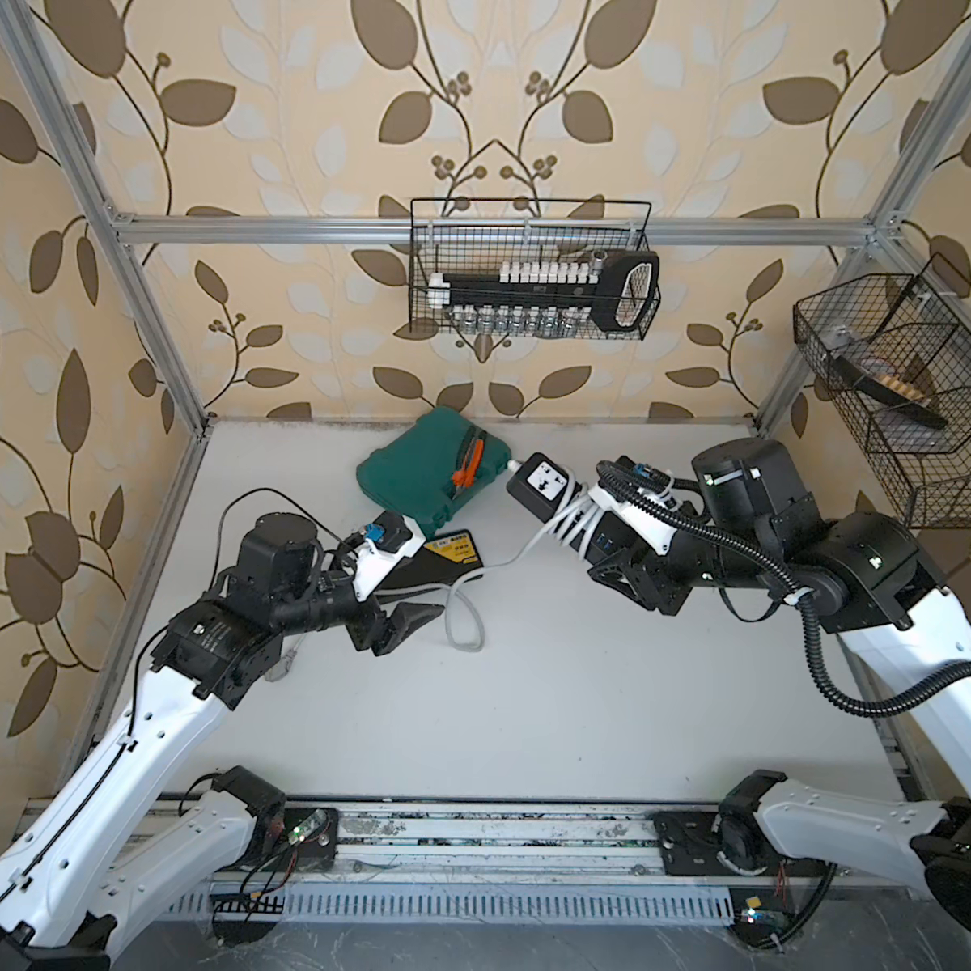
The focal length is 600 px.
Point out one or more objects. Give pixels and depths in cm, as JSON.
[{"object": "aluminium base rail", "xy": [369, 864], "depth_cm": 73.9}, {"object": "dark tool in right basket", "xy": [898, 391], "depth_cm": 76.0}, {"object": "black socket bit set", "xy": [615, 291], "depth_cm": 85.0}, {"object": "green plastic tool case", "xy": [444, 455], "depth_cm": 108.6}, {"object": "orange black pliers", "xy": [463, 479], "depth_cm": 106.8}]
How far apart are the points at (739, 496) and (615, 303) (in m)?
0.48
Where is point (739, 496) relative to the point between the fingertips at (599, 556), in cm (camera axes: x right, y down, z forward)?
6.2, -7.1, -18.3
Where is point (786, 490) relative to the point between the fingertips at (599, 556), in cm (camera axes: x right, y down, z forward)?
9.2, -7.5, -19.6
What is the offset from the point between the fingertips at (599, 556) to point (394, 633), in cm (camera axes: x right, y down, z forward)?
-22.2, 7.2, -5.1
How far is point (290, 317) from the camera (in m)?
1.07
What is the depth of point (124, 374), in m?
1.03
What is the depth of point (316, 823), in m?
0.76
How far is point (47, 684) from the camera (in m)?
0.83
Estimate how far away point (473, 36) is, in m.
0.76
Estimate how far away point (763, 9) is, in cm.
73.6
